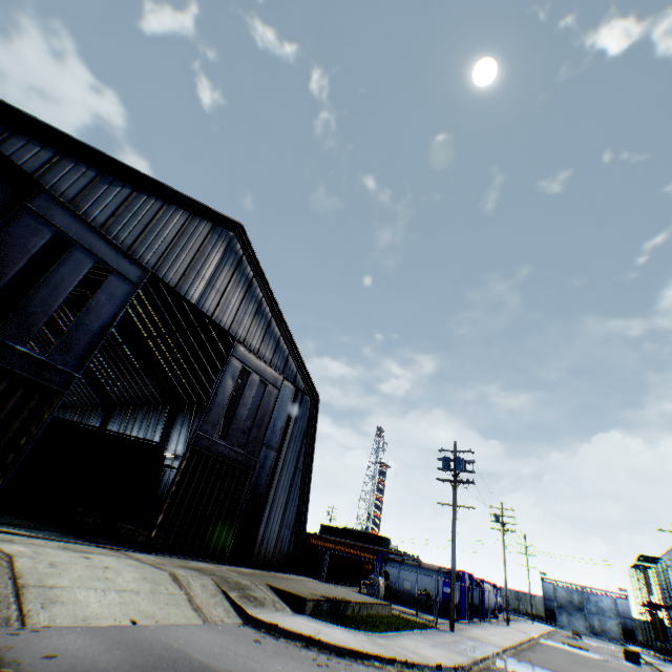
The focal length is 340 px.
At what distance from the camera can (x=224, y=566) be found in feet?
51.8

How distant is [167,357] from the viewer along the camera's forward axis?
102 ft

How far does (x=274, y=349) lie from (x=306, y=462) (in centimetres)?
825

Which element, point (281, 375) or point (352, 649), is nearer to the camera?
point (352, 649)

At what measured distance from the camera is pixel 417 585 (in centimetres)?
2584

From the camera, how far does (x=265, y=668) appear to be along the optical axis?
699 centimetres

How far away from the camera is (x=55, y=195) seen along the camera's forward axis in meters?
12.7

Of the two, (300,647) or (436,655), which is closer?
(300,647)

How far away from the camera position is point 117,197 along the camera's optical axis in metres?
14.8

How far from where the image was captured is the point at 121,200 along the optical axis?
1490 centimetres

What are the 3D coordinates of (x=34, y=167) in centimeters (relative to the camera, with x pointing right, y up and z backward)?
(-1111, 620, -1237)

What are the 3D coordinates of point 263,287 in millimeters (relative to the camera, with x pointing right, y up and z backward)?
(-4758, 3183, -21906)

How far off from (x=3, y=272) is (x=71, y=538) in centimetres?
999

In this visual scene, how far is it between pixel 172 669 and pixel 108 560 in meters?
5.89

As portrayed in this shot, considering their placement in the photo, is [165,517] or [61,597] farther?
[165,517]

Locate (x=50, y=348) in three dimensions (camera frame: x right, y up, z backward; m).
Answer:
(-34.34, -1.45, -40.47)

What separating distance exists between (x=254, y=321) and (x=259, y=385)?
13.0ft

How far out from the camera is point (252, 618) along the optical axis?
1026 cm

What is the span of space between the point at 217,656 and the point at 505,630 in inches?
1063

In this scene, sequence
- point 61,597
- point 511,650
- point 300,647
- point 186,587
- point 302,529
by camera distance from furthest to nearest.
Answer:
point 302,529
point 511,650
point 186,587
point 300,647
point 61,597

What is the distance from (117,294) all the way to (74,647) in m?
11.9

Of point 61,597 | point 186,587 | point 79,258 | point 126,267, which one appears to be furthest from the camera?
point 126,267

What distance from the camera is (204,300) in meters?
17.9
